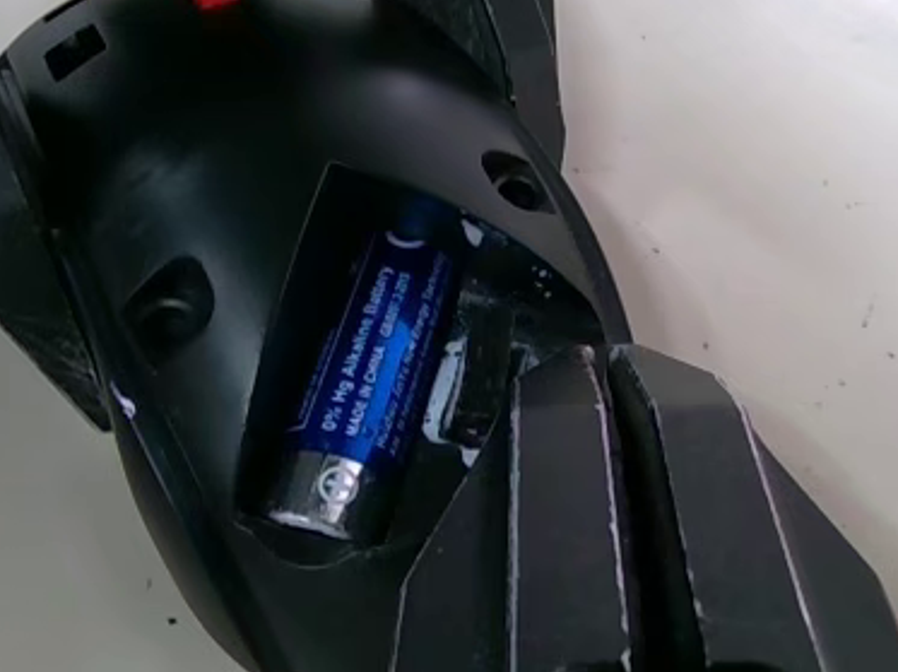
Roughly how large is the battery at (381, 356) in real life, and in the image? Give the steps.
Physical size ≈ 3.5 cm
Opposite edges: (314, 530), (428, 238)
Size in pixels = √((428 - 314)² + (530 - 238)²) = 313 px
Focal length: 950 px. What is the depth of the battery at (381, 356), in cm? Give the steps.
Depth = focal length × physical size / size in pixels = 950 × 3.5 / 313 = 10.6 cm
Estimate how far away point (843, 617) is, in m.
0.06
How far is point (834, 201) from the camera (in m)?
0.15
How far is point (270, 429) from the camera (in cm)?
10.3
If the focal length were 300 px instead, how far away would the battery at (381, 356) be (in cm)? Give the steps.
Depth = focal length × physical size / size in pixels = 300 × 3.5 / 313 = 3.4 cm
